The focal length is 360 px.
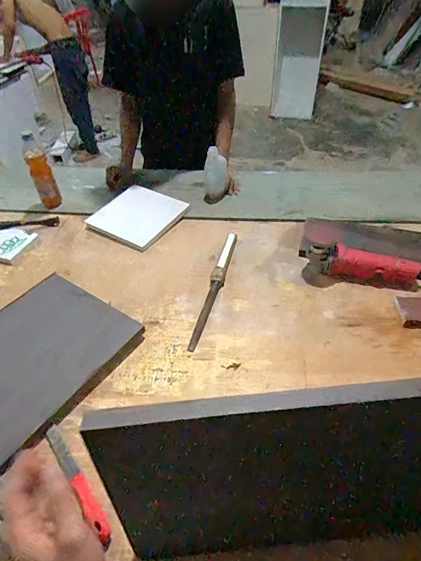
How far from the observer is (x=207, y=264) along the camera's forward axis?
0.98 metres

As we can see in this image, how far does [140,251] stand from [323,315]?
0.51 meters

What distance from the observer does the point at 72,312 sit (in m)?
0.82

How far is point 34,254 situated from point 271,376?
725 mm

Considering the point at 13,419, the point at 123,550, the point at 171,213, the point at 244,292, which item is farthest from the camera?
the point at 171,213

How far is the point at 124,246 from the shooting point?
102.3 centimetres

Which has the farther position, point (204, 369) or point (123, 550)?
point (204, 369)

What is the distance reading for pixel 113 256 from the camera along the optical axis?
0.99 meters

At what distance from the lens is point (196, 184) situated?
1.24 m

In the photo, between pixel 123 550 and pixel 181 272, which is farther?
pixel 181 272

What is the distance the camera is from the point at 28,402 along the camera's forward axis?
2.347 ft

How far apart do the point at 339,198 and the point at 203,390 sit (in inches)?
32.24

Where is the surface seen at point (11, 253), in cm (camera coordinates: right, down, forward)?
(-55.6, -7.5, 100.8)

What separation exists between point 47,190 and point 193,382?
2.549 feet

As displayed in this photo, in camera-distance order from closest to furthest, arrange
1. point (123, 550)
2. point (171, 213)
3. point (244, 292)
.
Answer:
1. point (123, 550)
2. point (244, 292)
3. point (171, 213)

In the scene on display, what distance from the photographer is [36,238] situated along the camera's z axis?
1047 millimetres

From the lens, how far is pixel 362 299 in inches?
33.45

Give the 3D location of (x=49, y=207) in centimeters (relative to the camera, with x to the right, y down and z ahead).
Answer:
(-51.3, -23.3, 114.7)

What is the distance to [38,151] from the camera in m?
1.04

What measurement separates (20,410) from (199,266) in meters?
0.52

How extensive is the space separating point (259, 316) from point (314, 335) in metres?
0.13

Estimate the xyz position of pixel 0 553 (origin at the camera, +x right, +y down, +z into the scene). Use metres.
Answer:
(-0.311, 0.404, 0.533)
